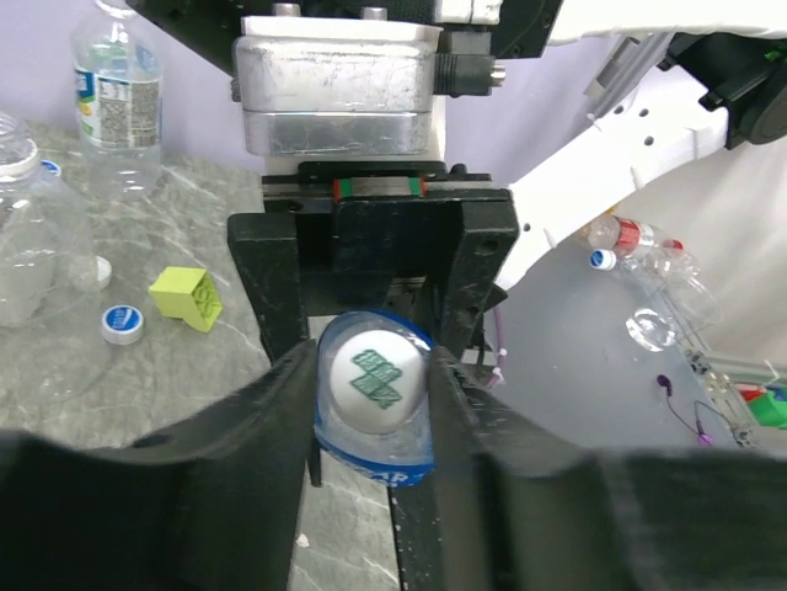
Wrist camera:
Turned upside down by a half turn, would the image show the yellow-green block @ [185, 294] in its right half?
yes
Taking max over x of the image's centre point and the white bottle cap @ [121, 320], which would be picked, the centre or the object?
the centre
